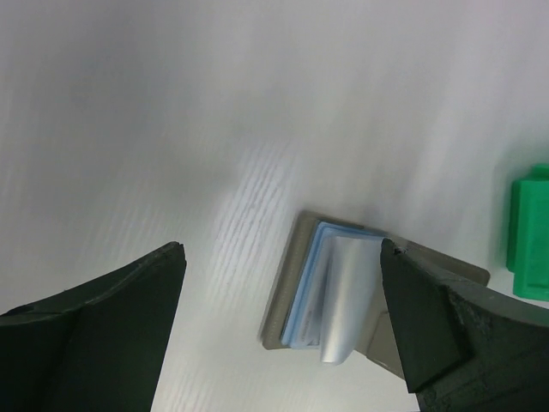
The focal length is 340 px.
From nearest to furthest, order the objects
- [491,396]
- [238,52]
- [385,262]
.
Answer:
[491,396]
[385,262]
[238,52]

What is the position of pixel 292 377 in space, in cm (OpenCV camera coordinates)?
(1.1, 13.7, 26.8)

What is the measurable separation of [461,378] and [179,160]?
6.57 inches

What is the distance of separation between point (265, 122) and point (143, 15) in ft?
0.282

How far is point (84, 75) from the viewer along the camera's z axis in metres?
0.165

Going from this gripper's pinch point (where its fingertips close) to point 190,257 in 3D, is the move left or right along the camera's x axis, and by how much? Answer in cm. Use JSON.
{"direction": "left", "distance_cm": 5.6}

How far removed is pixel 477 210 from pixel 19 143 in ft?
1.162

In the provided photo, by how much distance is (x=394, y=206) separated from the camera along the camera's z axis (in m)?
0.271

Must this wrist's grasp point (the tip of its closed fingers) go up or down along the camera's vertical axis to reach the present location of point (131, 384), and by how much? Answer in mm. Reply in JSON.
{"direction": "down", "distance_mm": 33}

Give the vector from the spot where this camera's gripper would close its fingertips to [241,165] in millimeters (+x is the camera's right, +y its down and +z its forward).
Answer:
(-24, -45, 60)

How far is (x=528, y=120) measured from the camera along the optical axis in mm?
320

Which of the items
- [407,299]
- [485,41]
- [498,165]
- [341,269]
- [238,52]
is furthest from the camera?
[498,165]

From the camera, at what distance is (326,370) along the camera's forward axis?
28.1 cm

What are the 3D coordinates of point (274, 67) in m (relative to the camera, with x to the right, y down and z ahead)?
(-0.002, -0.085, 0.205)

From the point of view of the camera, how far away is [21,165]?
0.163 m

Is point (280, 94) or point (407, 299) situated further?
point (280, 94)

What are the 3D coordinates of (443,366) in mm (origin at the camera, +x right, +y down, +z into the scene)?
(44, 43, 89)

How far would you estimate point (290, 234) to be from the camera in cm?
23.6

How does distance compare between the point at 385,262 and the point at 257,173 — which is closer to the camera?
the point at 385,262

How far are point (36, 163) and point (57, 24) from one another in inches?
2.64

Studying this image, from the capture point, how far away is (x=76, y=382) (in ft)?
0.237

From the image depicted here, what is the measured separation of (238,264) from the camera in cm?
22.4

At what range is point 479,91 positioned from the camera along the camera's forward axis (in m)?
0.283

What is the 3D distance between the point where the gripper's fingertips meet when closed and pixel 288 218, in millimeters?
84

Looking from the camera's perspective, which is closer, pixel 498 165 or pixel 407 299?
pixel 407 299

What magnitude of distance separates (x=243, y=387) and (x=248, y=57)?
229 millimetres

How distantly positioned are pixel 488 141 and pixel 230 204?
24.6 cm
